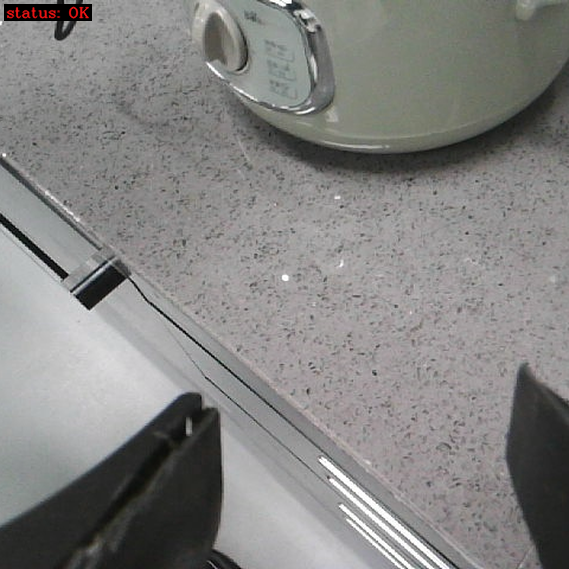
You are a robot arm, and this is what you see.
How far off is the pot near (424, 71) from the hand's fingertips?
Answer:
Approx. 22.3 centimeters.
